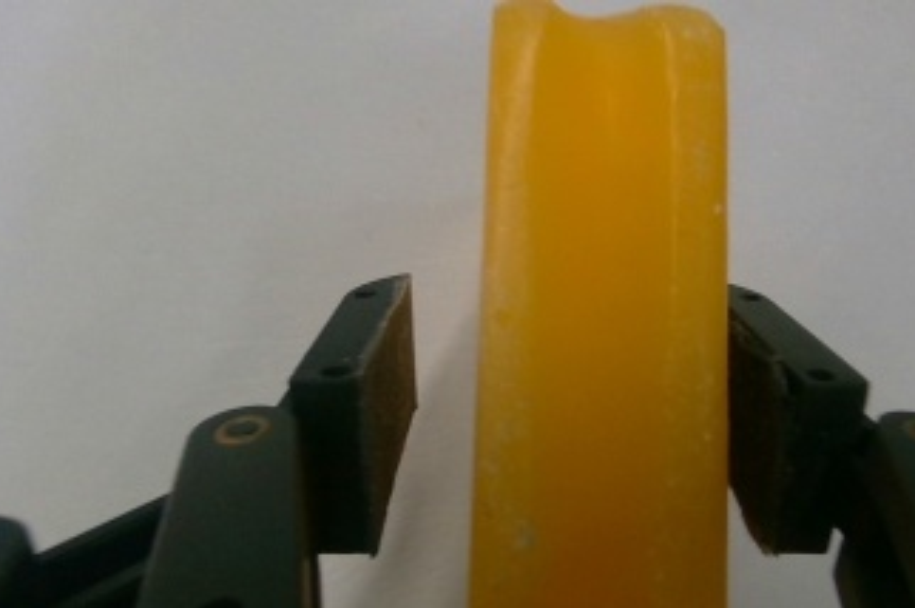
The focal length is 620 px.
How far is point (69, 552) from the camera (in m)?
0.065
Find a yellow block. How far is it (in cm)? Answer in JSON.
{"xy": [598, 569], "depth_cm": 6.8}
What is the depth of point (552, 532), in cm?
6.8
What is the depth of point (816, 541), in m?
0.080
